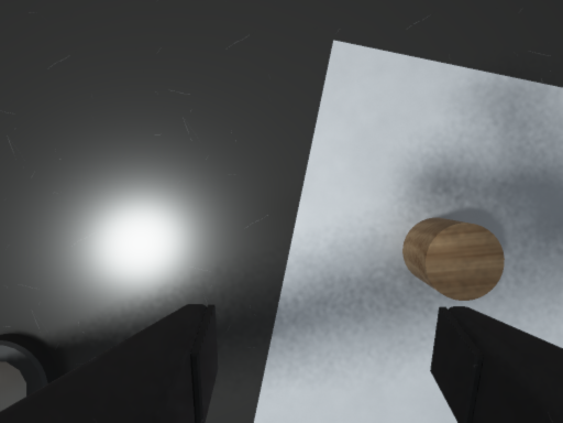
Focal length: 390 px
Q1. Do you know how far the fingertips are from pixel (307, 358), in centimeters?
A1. roughly 30.5 cm

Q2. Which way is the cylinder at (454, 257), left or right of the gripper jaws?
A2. Hmm, right.

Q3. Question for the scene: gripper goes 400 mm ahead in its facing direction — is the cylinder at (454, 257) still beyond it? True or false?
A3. False.

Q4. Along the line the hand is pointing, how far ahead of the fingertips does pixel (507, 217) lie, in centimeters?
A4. 27.0 cm along the approach axis.

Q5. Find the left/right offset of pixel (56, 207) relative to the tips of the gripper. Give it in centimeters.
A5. For pixel (56, 207): 22.4 cm left.

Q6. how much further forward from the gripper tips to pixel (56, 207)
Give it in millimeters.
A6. 274 mm ahead.

